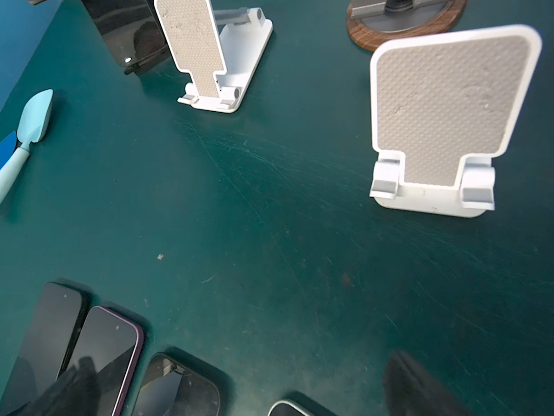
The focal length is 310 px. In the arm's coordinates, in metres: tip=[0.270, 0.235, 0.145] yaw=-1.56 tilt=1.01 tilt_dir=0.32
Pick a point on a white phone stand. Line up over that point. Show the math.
White phone stand: pixel (219, 60)
Going straight down, the gripper lands at: (320, 366)
Offset right in the image ≈ -0.051 m
Offset up in the image ≈ 0.236 m
Image right, in the arm's axes = (cos(yaw), sin(yaw)) = (cos(-1.56), sin(-1.56)) = (0.011, -1.000)
Image up, in the arm's axes = (-sin(yaw), cos(yaw)) = (1.000, 0.011)
Move = offset right × image right + offset up × image up = -0.051 × (0.011, -1.000) + 0.236 × (1.000, 0.011) = (0.235, 0.054) m
Target = tip + move = (0.270, 0.235) + (0.235, 0.054) = (0.505, 0.289) m
Distance to move = √(0.235² + 0.054²) = 0.241 m
Already lined up (within 0.02 m)? 0.241 ≥ 0.02, so no
